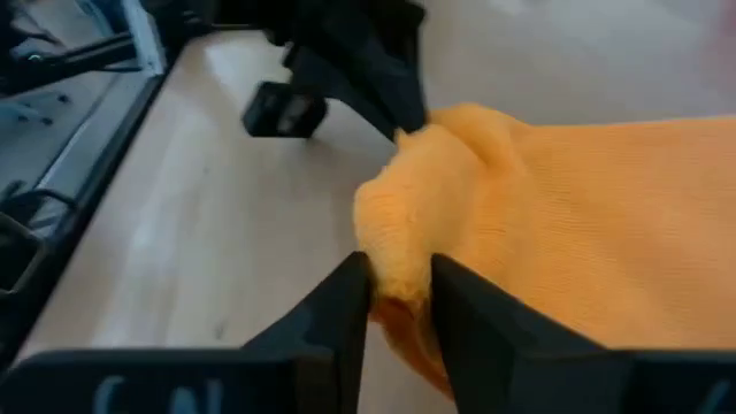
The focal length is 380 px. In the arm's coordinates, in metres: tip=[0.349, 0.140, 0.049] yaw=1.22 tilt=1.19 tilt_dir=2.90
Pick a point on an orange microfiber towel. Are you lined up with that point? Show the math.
Orange microfiber towel: pixel (581, 212)
Where the gripper would land if lowered straight down: (404, 272)
Error right in the image ≈ 0.073 m
Error up in the image ≈ 0.052 m
Image right, in the arm's axes = (cos(yaw), sin(yaw)) = (cos(1.22), sin(1.22)) = (0.344, 0.939)
Image up, in the arm's axes = (-sin(yaw), cos(yaw)) = (-0.939, 0.344)
Move = error right × image right + error up × image up = 0.073 × (0.344, 0.939) + 0.052 × (-0.939, 0.344) = (-0.024, 0.086) m
Target = tip + move = (0.349, 0.140) + (-0.024, 0.086) = (0.325, 0.226) m
Length of the move = √((-0.024)² + 0.086²) = 0.089 m
Lined up (within 0.02 m)? 0.089 ≥ 0.02, so no
